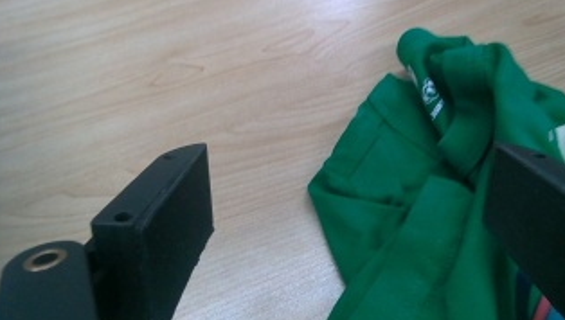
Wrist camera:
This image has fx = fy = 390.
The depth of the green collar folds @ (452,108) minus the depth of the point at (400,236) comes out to 3.1cm.
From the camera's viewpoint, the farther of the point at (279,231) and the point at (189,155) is the point at (279,231).
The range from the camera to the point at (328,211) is 17.3cm.
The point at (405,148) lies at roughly 19.2cm from the camera.
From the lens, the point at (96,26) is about 25.5cm away.
